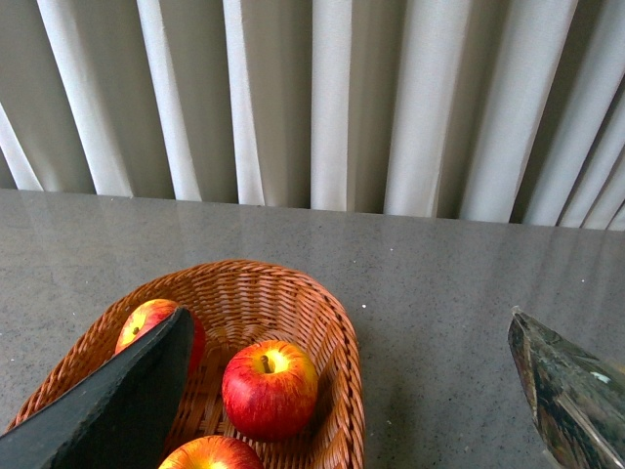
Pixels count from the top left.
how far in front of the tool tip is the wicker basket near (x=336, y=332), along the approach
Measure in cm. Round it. 18 cm.
